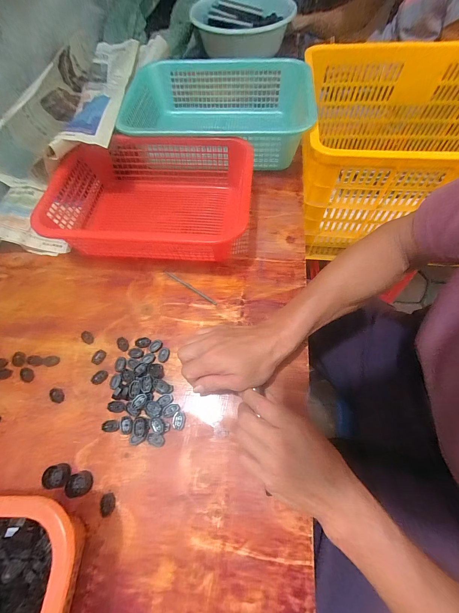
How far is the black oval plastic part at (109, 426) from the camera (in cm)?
33.4
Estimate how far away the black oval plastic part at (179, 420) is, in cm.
33.4
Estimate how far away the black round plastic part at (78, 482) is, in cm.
30.5
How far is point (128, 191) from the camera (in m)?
0.411
